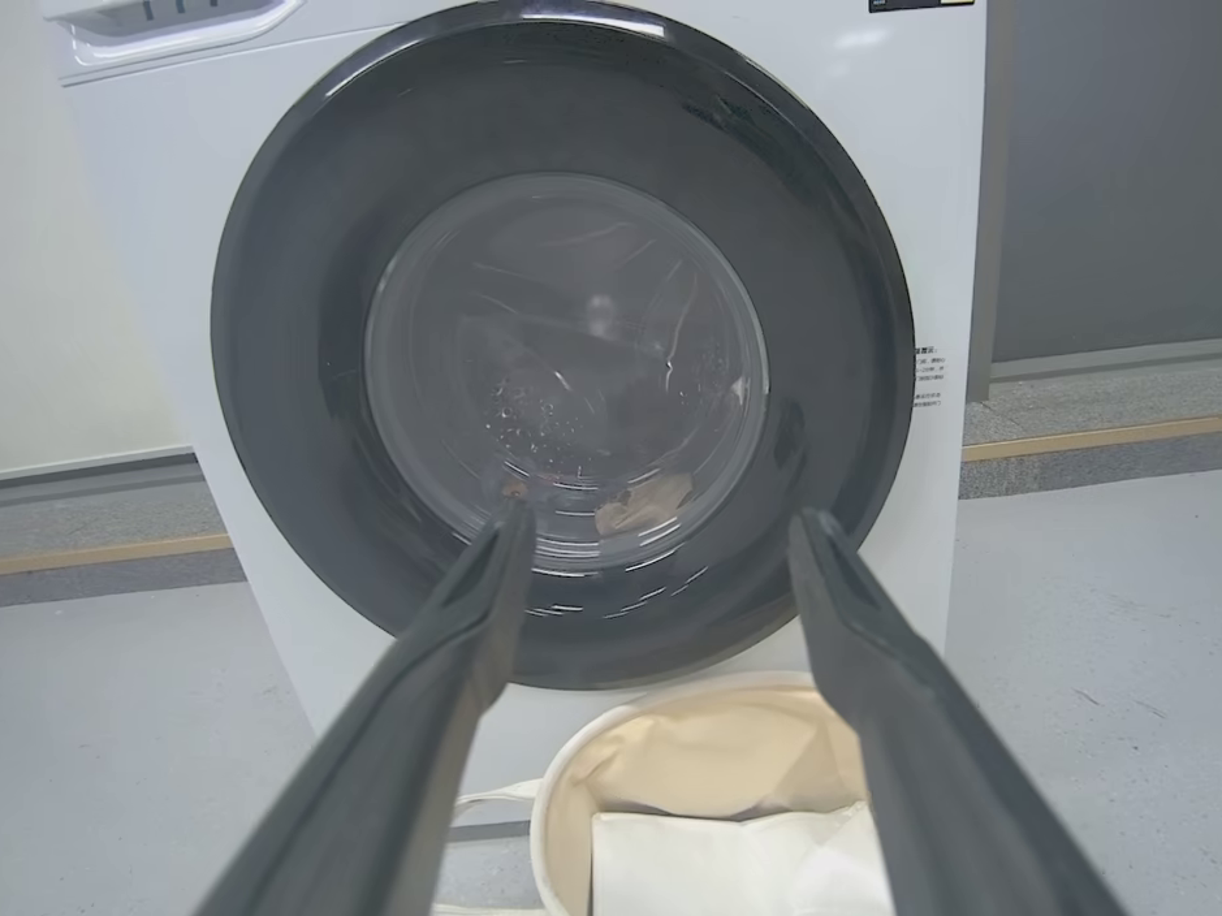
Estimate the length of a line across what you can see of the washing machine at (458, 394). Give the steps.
Real size: about 61.2 cm
Edge pixels: (172, 394), (962, 394)
Apparent size = 962 - 172 = 790 px
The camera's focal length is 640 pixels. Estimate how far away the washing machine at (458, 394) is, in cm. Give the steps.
Distance from the camera = focal length * real size / apparent size = 640 * 61.2 / 790 = 49.6 cm
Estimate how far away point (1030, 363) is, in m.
1.550
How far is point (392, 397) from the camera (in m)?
0.518
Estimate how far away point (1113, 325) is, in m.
1.507
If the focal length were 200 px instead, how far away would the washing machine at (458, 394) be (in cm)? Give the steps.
Distance from the camera = focal length * real size / apparent size = 200 * 61.2 / 790 = 15.5 cm
